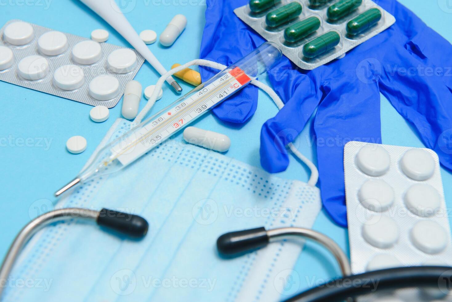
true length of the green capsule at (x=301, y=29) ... 0.019 m.
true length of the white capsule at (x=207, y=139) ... 0.021 m.
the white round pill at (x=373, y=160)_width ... 0.013 m.
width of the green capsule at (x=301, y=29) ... 0.008 m.
